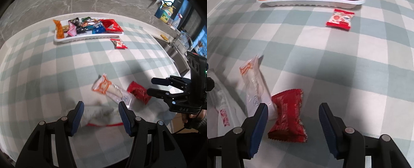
- distance from camera to the red pack at (289, 117) (m): 0.139
- distance from camera to the small red-and-white pack at (340, 20) (m): 0.205
- distance from camera to the white tray at (309, 4) (m): 0.251
- distance from camera to the spot at pixel (230, 113) (m): 0.144
- distance from camera to the spot at pixel (386, 102) (m): 0.152
- distance from camera to the spot at pixel (215, 90) (m): 0.167
- the spot at pixel (294, 143) camera distance (m): 0.147
- deeper of the spot at pixel (370, 24) and the spot at pixel (250, 128): spot at pixel (370, 24)
